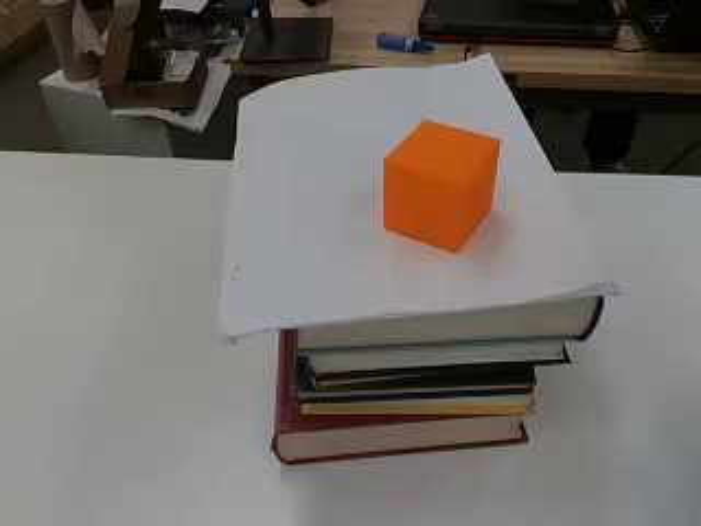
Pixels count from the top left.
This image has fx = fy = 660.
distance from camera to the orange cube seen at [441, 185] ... 36.0 centimeters
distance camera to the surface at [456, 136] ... 38.6 centimeters
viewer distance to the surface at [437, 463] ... 47.0 centimeters
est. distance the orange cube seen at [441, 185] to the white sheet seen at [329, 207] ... 9.3 centimeters
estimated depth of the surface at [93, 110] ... 168.9 centimeters
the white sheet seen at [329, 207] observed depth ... 42.9 centimeters
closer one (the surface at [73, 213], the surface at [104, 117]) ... the surface at [73, 213]
